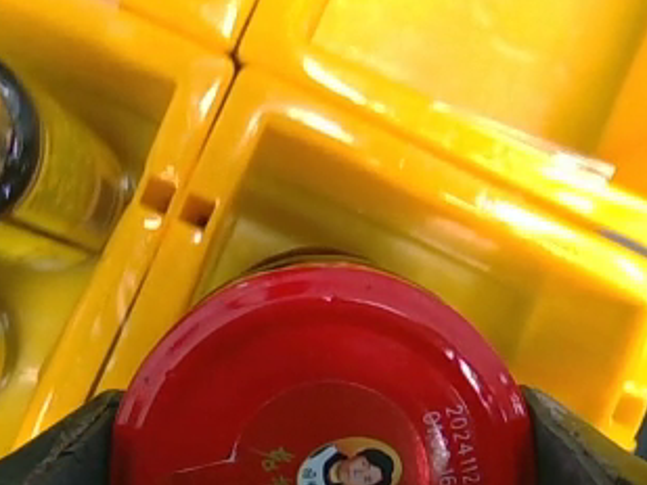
Q: Depth to point (202, 414), please. (Unit: m) Round it.
A: 0.12
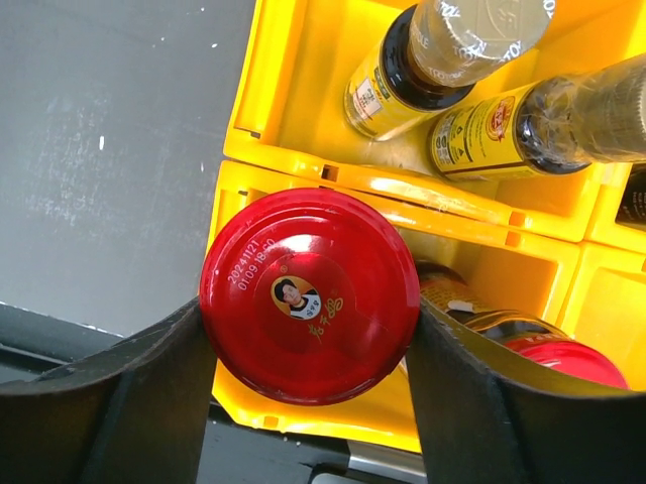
Q: Depth to point (577, 291), please. (Unit: m) Round it.
A: 0.19
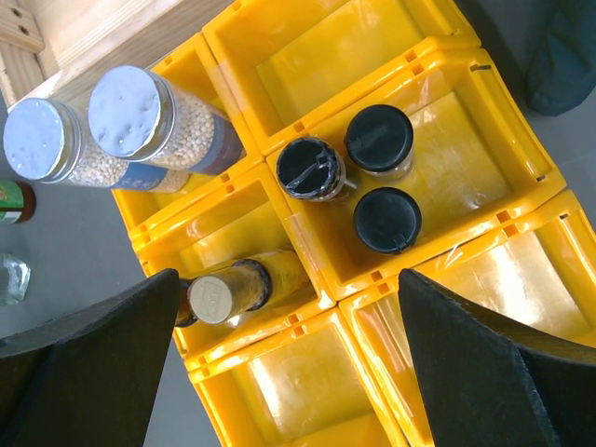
Q: Depth to point (552, 122), please. (Unit: m) Round it.
A: 0.28
